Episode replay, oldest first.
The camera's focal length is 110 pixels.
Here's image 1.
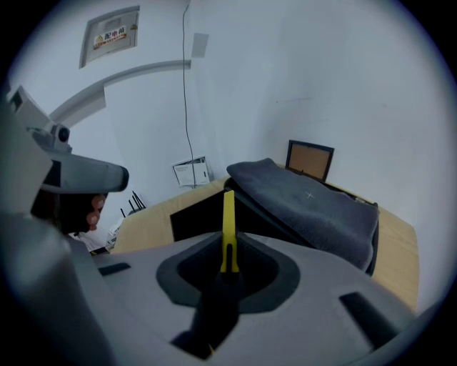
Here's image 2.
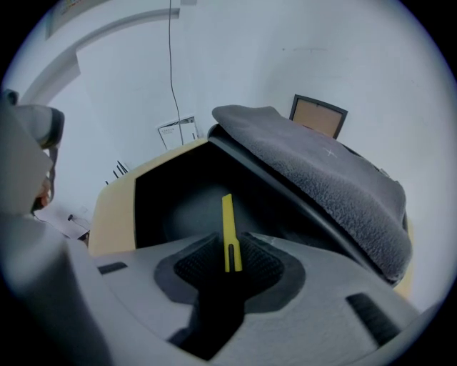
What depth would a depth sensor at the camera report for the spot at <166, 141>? Roughly 29 in.
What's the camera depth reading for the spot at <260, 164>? Roughly 4 in.
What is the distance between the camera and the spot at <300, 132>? Roughly 4 in.
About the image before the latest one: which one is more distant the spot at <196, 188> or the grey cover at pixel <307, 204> The spot at <196, 188>.
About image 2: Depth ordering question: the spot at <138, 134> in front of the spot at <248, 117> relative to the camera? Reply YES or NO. NO.
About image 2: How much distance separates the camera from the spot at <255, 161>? Roughly 4 in.
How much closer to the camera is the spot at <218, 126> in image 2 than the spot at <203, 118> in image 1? 25 in.
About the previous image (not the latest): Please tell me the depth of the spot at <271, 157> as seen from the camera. Roughly 17 in.
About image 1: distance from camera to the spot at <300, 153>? Roughly 12 in.
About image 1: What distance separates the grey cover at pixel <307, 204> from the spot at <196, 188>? Roughly 13 in.
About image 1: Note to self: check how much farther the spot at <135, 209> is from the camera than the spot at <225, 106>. Roughly 8 in.
